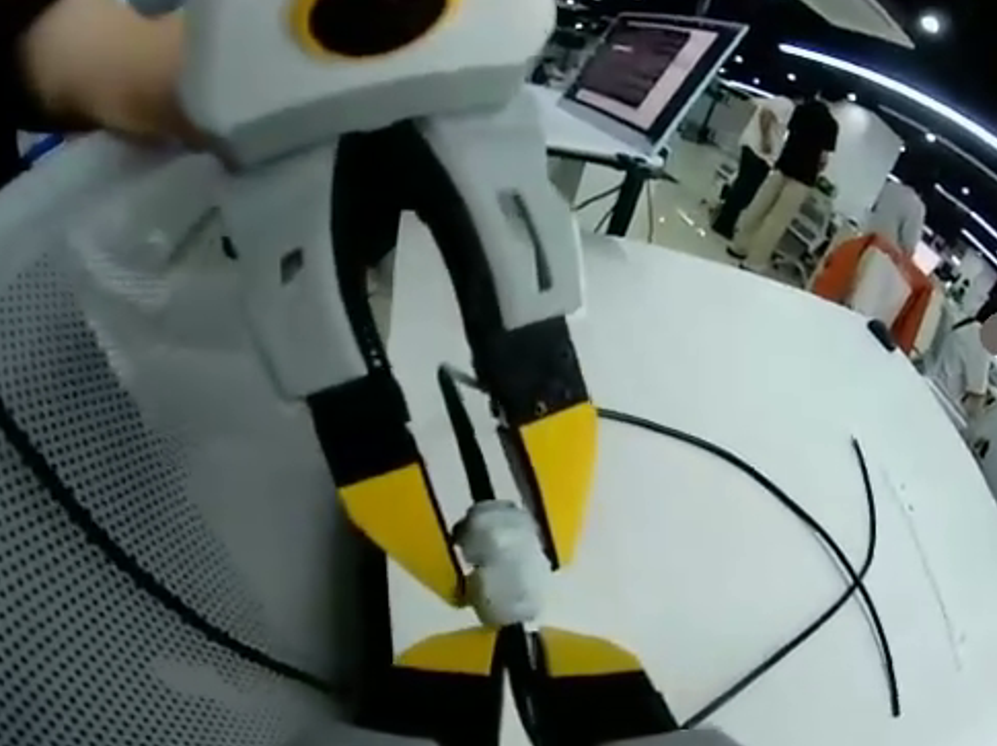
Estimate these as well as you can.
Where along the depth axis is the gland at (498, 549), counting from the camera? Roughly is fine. Approximately 10 centimetres
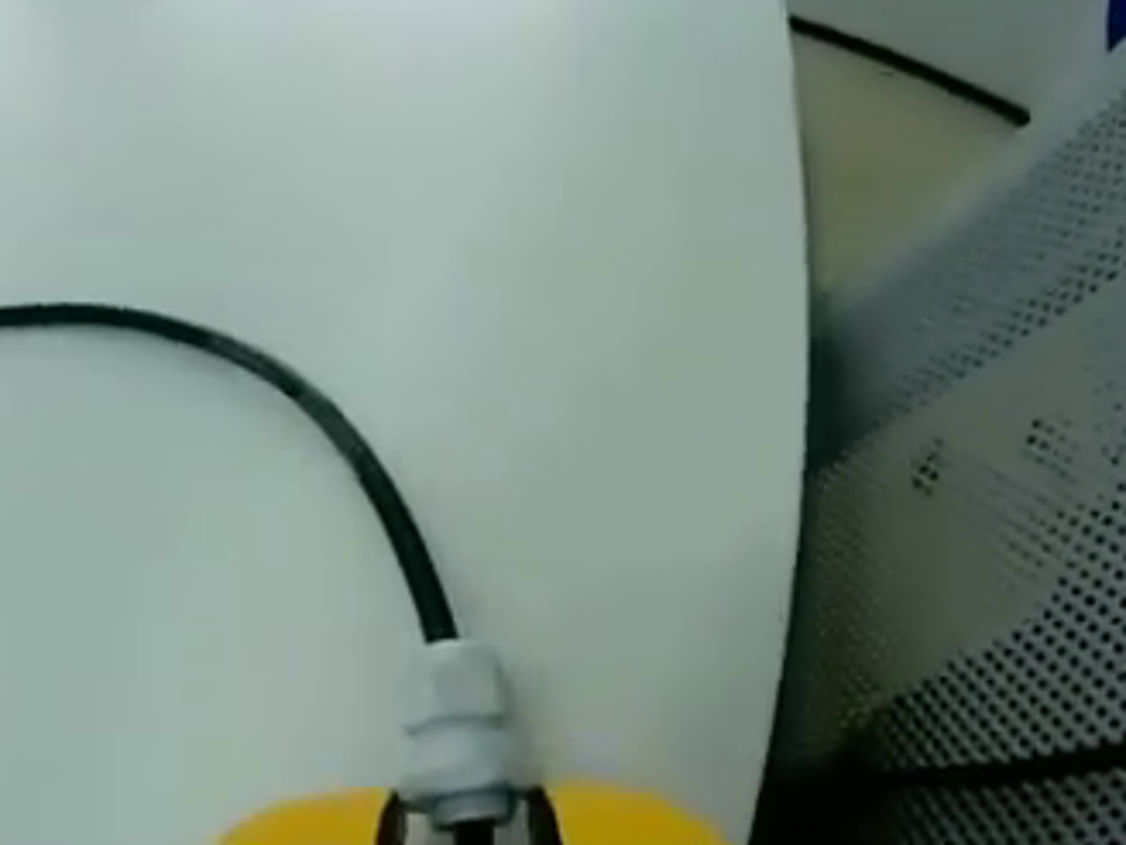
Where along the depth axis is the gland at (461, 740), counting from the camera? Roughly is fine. Approximately 12 centimetres
